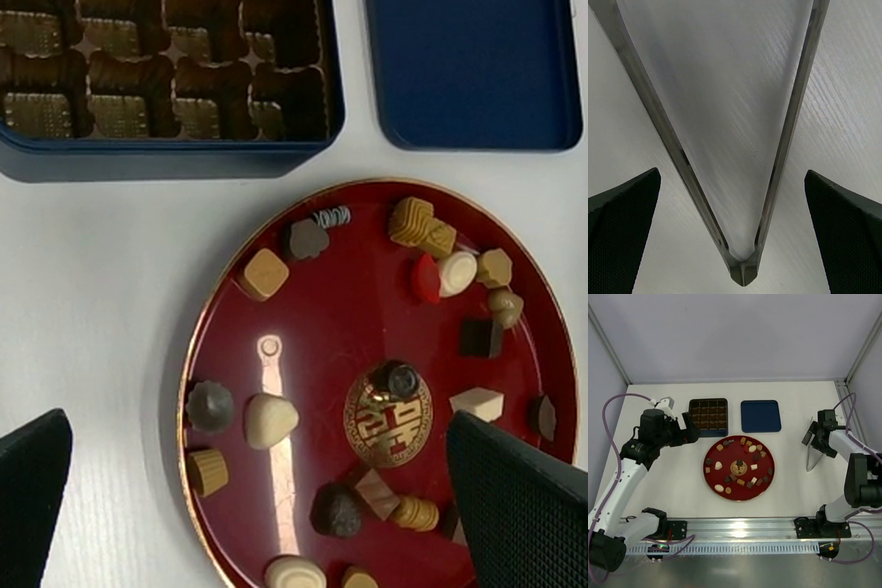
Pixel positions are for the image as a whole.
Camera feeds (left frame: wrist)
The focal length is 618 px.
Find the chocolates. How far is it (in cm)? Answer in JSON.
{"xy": [454, 271], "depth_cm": 41.7}
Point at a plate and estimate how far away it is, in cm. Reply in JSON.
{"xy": [349, 308], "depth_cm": 39.7}
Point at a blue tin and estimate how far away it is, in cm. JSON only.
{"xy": [152, 155], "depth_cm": 30.1}
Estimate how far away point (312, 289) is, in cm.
38.6
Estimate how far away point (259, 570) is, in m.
0.369
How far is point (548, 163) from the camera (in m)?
0.476
